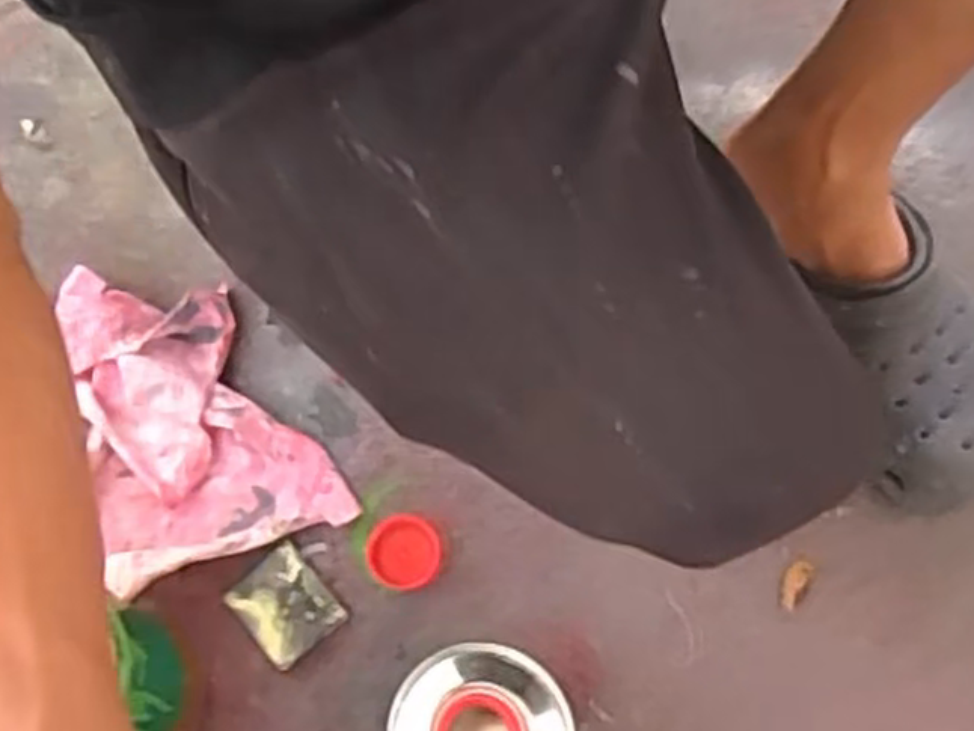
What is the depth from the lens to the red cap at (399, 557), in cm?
67.5
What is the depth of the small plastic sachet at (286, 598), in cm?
68.6
